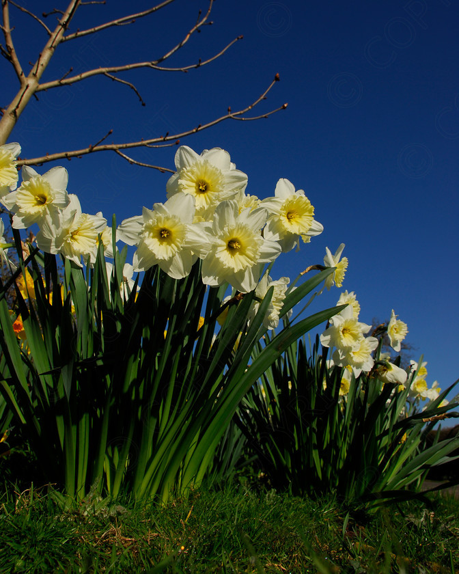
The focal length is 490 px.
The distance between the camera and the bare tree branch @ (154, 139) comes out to 1.277 m.
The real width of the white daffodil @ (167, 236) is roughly 0.092 m.
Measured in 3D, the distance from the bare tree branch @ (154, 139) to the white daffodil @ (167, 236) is 0.840 m.
